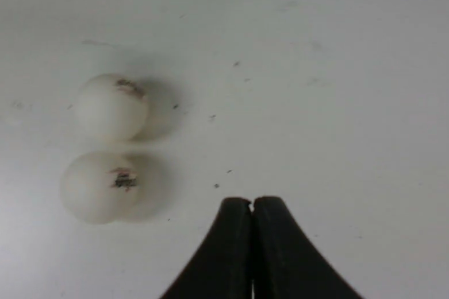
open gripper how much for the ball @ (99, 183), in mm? I'd estimate 40 millimetres.
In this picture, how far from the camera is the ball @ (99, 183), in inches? 10.6 inches, roughly.
